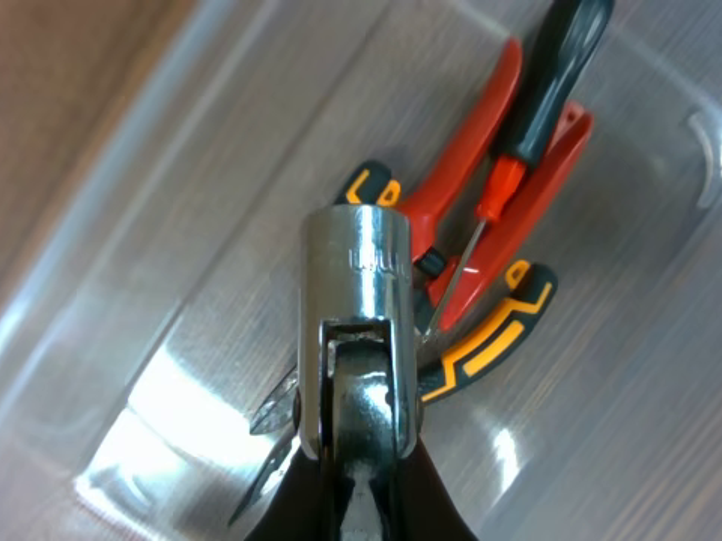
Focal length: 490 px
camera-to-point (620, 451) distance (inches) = 8.3
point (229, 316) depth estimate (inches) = 8.0
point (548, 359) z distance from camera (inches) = 8.1
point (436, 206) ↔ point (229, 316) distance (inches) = 3.8
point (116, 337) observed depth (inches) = 8.1
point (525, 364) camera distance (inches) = 8.1
